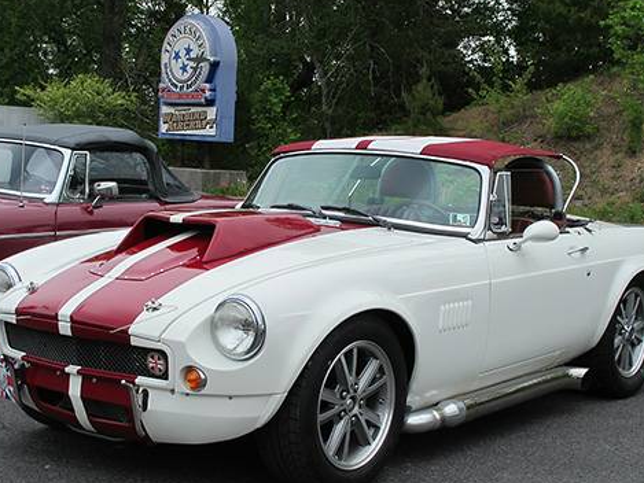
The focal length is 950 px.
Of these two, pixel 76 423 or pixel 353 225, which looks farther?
pixel 353 225

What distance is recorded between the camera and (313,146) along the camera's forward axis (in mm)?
5536

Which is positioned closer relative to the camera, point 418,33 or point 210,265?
point 210,265

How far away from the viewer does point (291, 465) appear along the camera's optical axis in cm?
370

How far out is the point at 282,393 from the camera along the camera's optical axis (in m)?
3.59

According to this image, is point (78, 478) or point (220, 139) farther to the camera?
point (220, 139)

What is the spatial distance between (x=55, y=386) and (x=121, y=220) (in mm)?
3344

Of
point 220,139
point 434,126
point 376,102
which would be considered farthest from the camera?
point 376,102

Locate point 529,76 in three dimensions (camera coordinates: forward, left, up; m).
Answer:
(24.92, -5.48, 4.37)

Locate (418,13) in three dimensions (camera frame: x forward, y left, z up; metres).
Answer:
(26.26, -2.68, 6.37)

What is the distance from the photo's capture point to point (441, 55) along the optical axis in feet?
87.7

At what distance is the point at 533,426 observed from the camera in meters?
5.06

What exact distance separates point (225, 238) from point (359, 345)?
77 cm

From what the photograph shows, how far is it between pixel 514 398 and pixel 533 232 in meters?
0.83

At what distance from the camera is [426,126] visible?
2281 cm

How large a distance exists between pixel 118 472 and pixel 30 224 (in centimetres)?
286

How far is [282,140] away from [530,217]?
744 inches

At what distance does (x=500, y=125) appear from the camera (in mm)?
24578

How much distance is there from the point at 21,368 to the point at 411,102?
19855 mm

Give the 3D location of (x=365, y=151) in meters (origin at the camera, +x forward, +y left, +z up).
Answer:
(5.22, -0.24, 0.50)

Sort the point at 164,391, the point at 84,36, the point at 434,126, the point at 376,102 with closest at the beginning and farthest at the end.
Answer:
the point at 164,391 < the point at 434,126 < the point at 376,102 < the point at 84,36

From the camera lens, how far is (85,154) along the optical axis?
7059 mm

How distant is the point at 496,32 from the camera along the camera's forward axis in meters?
29.1
